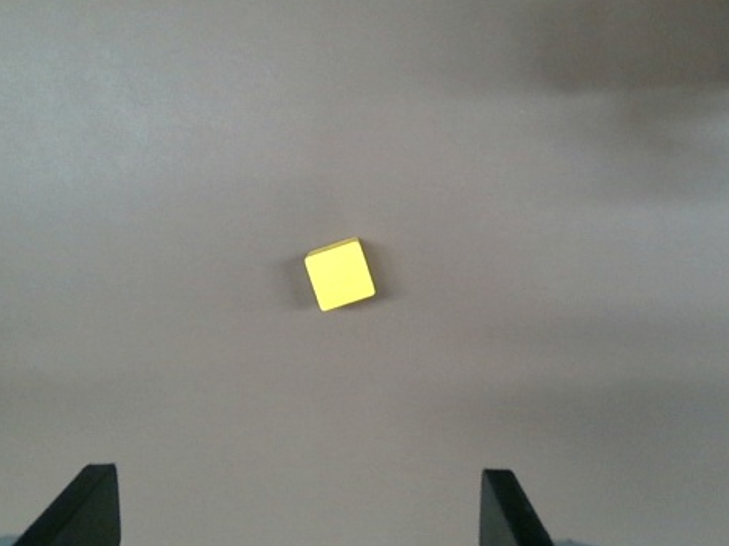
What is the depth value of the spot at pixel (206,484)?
60.4 centimeters.
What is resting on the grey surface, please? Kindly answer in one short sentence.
A yellow block is resting on the grey surface.
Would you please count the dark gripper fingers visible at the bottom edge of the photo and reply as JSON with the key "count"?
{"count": 2}
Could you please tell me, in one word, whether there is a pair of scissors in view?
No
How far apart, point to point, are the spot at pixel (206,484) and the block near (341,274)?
25.9 centimeters.
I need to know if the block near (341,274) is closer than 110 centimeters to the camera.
Yes.
